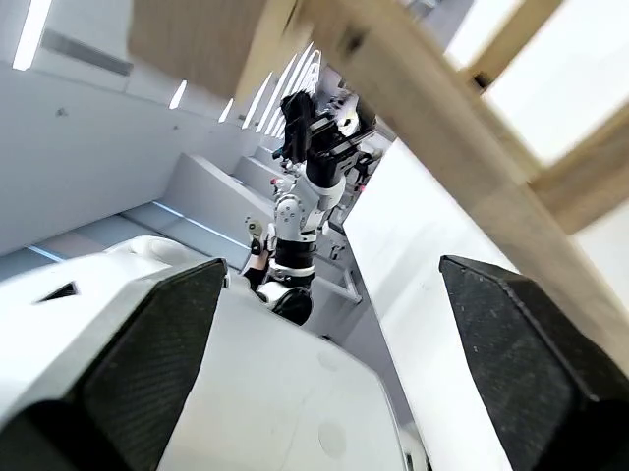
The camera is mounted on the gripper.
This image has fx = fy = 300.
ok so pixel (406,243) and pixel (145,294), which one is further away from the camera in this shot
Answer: pixel (406,243)
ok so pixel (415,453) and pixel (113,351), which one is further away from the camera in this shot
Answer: pixel (415,453)
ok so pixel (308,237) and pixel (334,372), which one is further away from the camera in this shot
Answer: pixel (308,237)
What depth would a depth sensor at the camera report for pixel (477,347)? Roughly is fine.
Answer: 8cm
